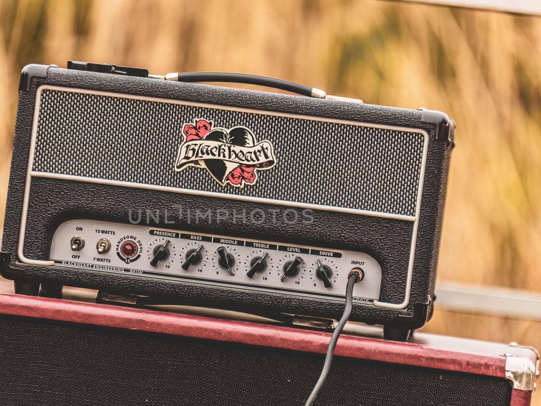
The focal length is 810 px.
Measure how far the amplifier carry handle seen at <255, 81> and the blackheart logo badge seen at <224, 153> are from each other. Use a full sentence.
Between the amplifier carry handle seen at <255, 81> and the blackheart logo badge seen at <224, 153>, the distance is 111 mm.
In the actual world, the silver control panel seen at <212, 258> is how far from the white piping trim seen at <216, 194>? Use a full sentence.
Between the silver control panel seen at <212, 258> and the white piping trim seen at <216, 194>, the distance is 69 mm.
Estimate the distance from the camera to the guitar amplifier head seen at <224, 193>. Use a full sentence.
The depth of the guitar amplifier head seen at <224, 193> is 865 mm.
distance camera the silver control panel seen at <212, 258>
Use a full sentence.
The distance from the camera to the silver control panel seen at <212, 258> is 867 mm.
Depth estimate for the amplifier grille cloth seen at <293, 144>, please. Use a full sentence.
From where the picture was taken, the amplifier grille cloth seen at <293, 144> is about 863 mm away.
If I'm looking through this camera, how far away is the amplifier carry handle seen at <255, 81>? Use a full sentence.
The image puts the amplifier carry handle seen at <255, 81> at a depth of 923 mm.
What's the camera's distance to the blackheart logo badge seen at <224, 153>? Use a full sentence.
Seen from the camera, the blackheart logo badge seen at <224, 153> lies at a depth of 863 mm.
